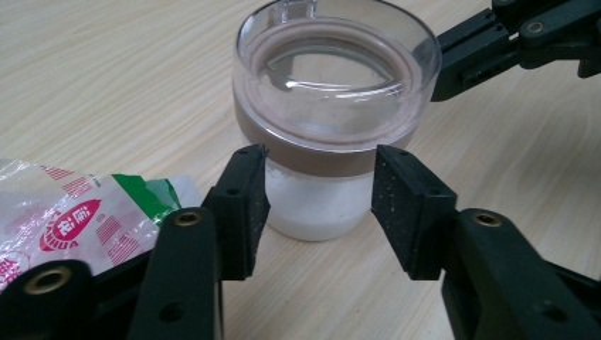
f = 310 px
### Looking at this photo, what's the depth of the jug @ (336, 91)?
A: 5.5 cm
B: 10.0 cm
B

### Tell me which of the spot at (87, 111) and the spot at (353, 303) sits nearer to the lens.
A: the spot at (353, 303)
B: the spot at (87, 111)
A

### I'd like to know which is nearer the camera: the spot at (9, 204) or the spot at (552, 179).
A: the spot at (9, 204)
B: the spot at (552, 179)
A

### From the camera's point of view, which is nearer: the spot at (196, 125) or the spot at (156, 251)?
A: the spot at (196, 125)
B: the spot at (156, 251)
B

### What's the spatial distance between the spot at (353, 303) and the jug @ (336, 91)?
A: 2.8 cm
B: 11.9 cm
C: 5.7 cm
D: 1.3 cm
B

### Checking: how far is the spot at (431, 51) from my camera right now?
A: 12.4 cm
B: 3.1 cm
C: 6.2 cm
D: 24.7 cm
A

